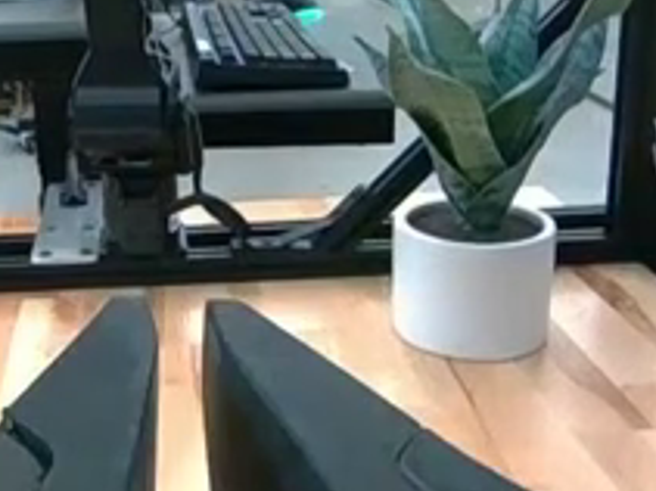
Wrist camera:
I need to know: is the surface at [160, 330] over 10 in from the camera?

Yes

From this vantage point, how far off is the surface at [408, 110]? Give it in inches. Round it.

Estimated at 24 in.

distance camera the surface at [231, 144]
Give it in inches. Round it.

The surface at [231, 144] sits about 41 in away.

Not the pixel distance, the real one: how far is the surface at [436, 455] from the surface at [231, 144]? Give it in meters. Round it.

Roughly 0.98 m in a straight line.

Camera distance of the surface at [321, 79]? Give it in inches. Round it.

Depth: 42 in.

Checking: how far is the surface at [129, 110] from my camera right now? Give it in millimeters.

The surface at [129, 110] sits about 681 mm away.

